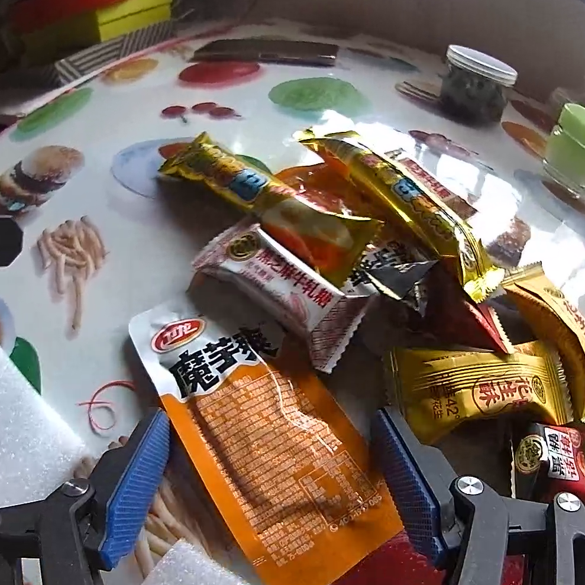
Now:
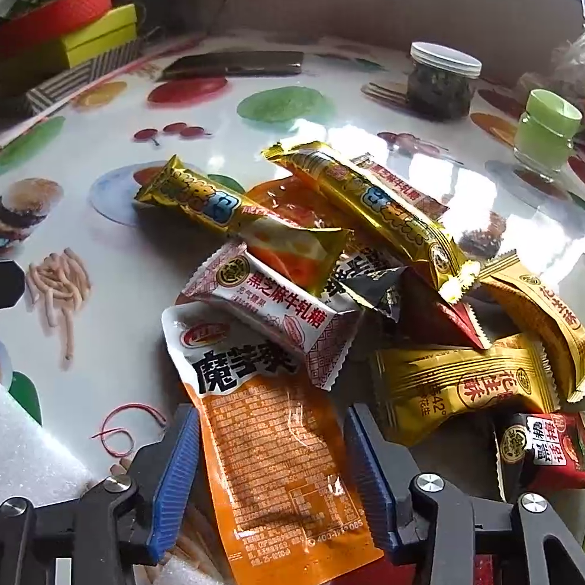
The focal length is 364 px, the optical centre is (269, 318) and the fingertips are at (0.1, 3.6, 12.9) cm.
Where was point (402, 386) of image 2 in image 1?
[416, 386]
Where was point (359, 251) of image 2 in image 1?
[387, 243]
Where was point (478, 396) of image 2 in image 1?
[493, 401]
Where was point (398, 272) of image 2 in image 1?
[427, 266]
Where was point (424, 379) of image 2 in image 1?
[439, 380]
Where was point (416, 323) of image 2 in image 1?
[443, 321]
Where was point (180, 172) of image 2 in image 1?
[208, 147]
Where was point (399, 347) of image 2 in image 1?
[419, 344]
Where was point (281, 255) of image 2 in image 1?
[306, 239]
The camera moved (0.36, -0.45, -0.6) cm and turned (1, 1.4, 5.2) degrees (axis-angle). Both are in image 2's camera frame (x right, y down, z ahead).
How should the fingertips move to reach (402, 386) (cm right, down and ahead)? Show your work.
In image 1: (416, 386)
Lens distortion: too large to triangulate
Depth by eye ≈ 12.2 cm
Right of the camera ≈ 4.7 cm
Down from the camera ≈ 2.4 cm
Offset = (right, down, depth) − fingertips = (4.7, 2.4, 12.2) − (0.1, 3.6, 12.9) = (4.6, -1.2, -0.7) cm
Is that point where the fingertips would close? maybe
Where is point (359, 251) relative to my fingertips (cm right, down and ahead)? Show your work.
In image 1: (387, 243)
Lens distortion: too large to triangulate
Depth by eye ≈ 15.3 cm
Right of the camera = (x − centre x) × depth ÷ focal length = (359 − 269) × 15.3 ÷ 364 = 3.8 cm
Down from the camera = (y − centre y) × depth ÷ focal length = (251 − 318) × 15.3 ÷ 364 = -2.8 cm
Offset = (right, down, depth) − fingertips = (3.8, -2.8, 15.3) − (0.1, 3.6, 12.9) = (3.7, -6.4, 2.4) cm
Is that point where the fingertips would close? no
